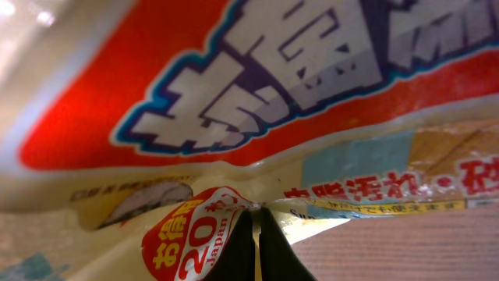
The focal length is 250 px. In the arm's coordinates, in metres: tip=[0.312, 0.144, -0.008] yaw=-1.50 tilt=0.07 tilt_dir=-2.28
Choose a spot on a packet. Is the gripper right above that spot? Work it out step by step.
Packet: pixel (304, 108)
Where the gripper would land: (246, 223)
Error right in the image ≈ 0.017 m
Error up in the image ≈ 0.047 m
Image right, in the arm's axes = (cos(yaw), sin(yaw)) = (cos(-1.50), sin(-1.50)) = (0.071, -0.997)
Image up, in the arm's axes = (-sin(yaw), cos(yaw)) = (0.997, 0.071)
Move = error right × image right + error up × image up = 0.017 × (0.071, -0.997) + 0.047 × (0.997, 0.071) = (0.048, -0.014) m
Goal = tip + move = (0.312, 0.144) + (0.048, -0.014) = (0.360, 0.130) m
Distance to move = √(0.048² + (-0.014)²) = 0.050 m
Lined up (within 0.02 m)? 0.050 ≥ 0.02, so no
